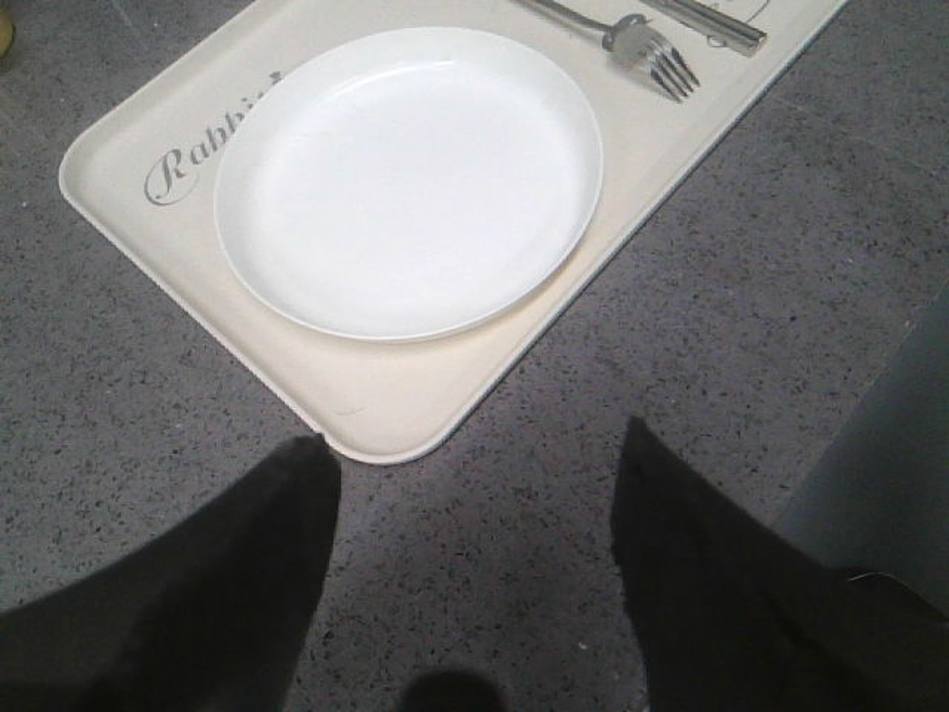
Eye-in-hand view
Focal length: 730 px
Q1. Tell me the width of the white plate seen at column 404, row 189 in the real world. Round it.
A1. 7 inches

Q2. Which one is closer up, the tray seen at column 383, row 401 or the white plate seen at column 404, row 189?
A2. The tray

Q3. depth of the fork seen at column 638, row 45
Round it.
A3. 15 inches

